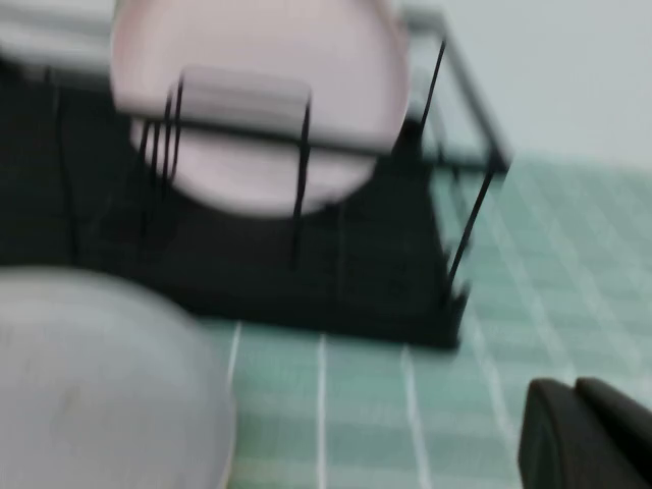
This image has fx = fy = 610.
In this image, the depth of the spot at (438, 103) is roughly 556 millimetres.
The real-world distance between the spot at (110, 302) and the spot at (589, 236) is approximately 364 millimetres.
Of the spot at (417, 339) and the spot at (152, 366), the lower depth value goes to the spot at (152, 366).
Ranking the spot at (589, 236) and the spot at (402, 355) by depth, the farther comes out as the spot at (589, 236).
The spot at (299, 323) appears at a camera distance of 345 millimetres.
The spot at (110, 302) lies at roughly 315 millimetres from the camera.
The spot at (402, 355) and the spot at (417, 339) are 13 millimetres apart.
